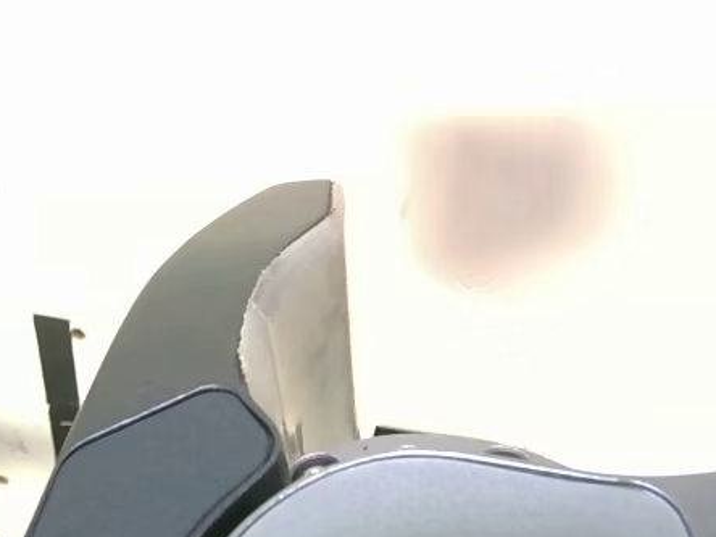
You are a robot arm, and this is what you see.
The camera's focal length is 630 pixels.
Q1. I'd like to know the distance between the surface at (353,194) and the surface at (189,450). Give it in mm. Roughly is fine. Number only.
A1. 219

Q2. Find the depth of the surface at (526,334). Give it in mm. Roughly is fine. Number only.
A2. 316

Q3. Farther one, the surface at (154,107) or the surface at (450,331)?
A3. surface at (450,331)

